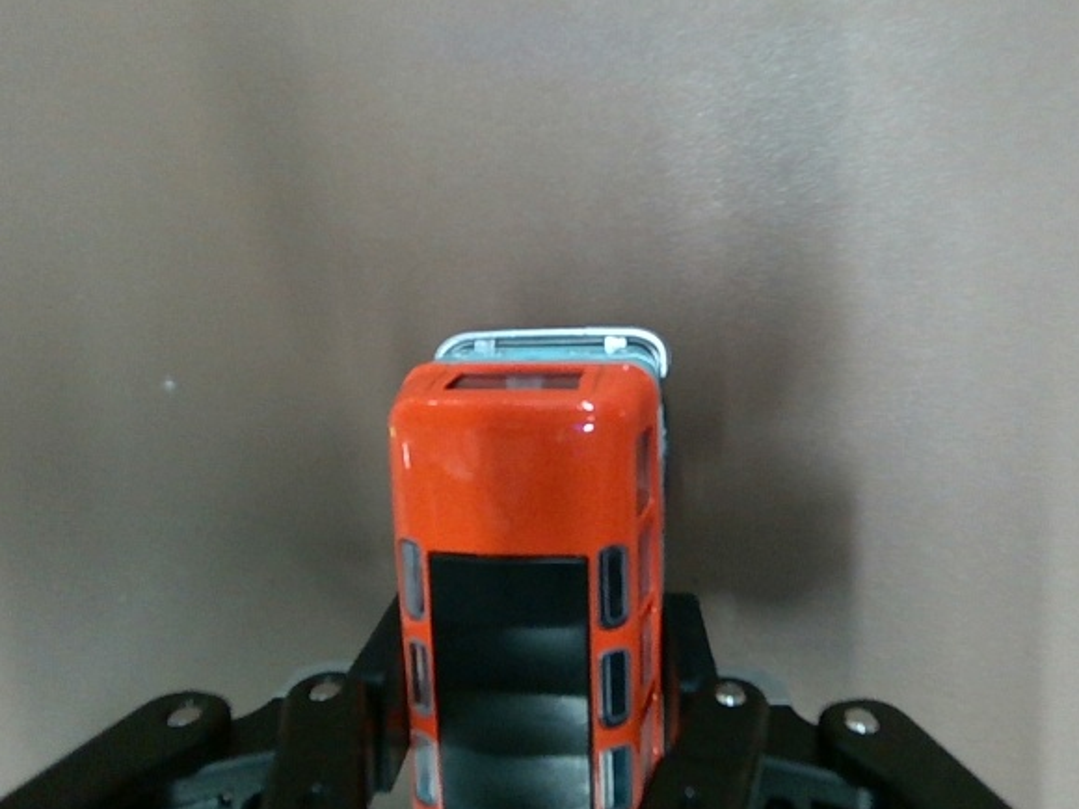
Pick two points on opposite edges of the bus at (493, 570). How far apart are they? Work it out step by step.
True span ≈ 4.6 cm
Edge pixels: (397, 570), (661, 570)
Span in pixels = 661 − 397 = 264 px
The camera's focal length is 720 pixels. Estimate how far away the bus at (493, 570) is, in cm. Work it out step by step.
Distance = focal length × true span ÷ span in pixels = 720 × 4.6 ÷ 264 = 12.5 cm
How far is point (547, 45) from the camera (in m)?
0.154
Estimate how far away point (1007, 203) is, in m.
0.147
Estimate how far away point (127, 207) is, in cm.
17.2
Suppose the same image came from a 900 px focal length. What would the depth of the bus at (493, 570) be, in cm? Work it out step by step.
Distance = focal length × true span ÷ span in pixels = 900 × 4.6 ÷ 264 = 15.7 cm
